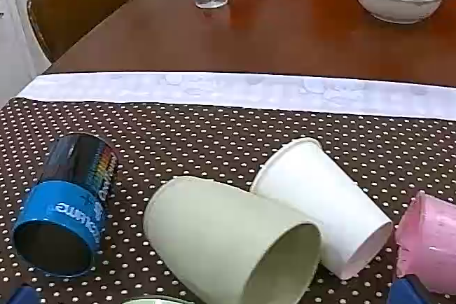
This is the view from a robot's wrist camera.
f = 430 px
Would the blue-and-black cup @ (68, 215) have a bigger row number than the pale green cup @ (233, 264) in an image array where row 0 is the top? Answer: No.
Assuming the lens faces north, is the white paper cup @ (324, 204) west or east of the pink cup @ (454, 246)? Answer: West.
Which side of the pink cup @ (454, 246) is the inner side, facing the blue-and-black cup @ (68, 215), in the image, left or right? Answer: Left.
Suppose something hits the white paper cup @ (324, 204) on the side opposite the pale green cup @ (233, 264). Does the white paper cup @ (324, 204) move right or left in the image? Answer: Left.
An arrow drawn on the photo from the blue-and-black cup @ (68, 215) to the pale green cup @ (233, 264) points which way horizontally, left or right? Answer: Right.
